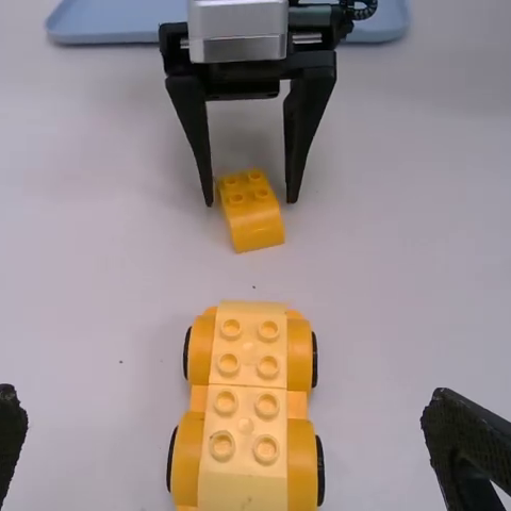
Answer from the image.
jaw tips to the yellow block at pixel (249, 202) forward along the approach axis (metres): 0.174
the yellow block at pixel (249, 202) lateral offset from the fingertips (metres; count right as positive): 0.018
